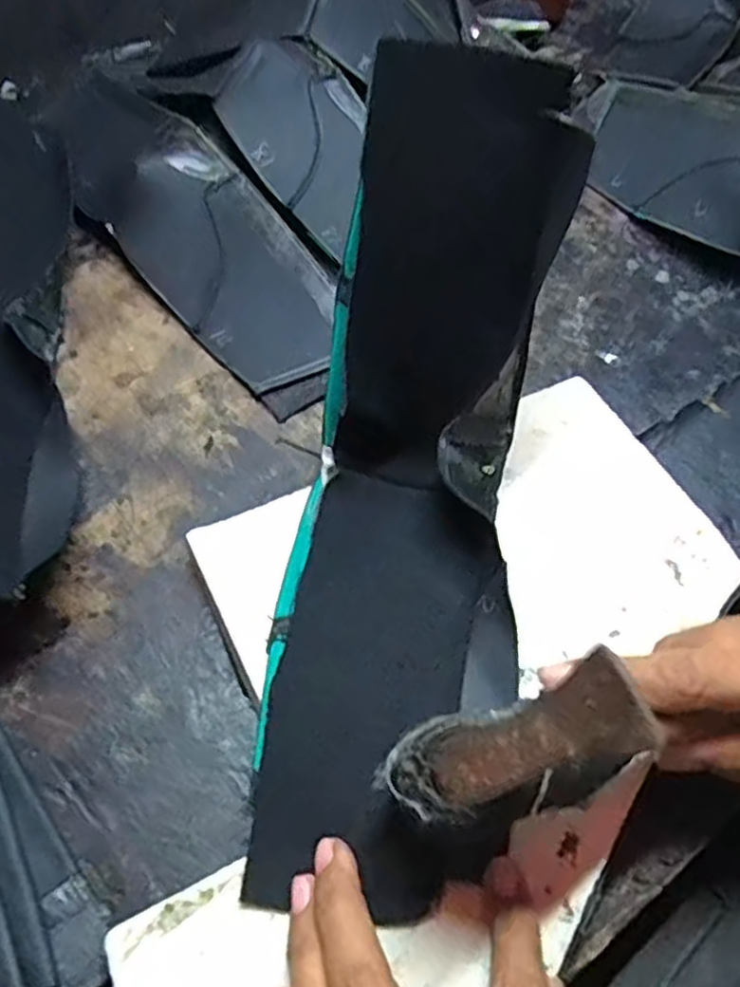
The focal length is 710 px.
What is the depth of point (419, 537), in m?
0.247
